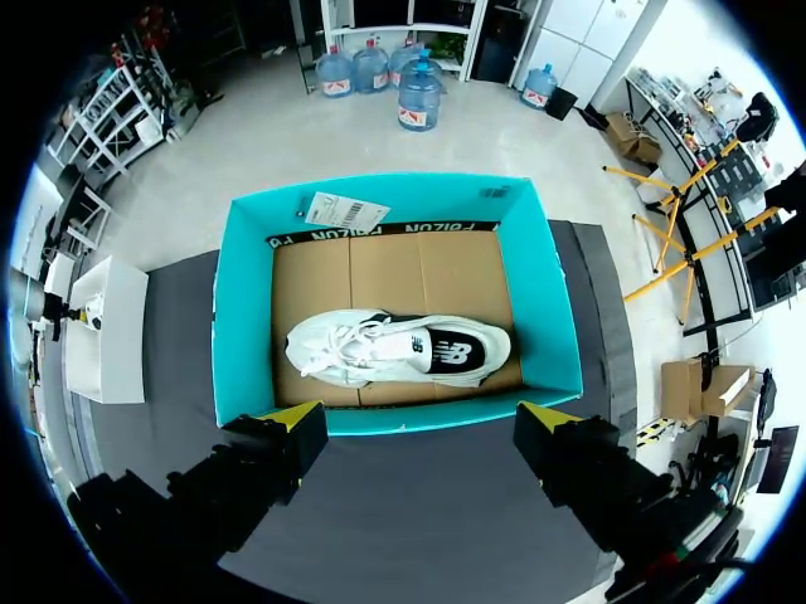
Determine whether the white shoe is narrower than 10 centimetres.
yes
Of the shoebox at (451,244) and the paper tag at (331,210), which has the smaller depth?
the paper tag
please estimate depth for the white shoe
30.0 centimetres
Give me the range from the camera to the teal box.
31.4 centimetres
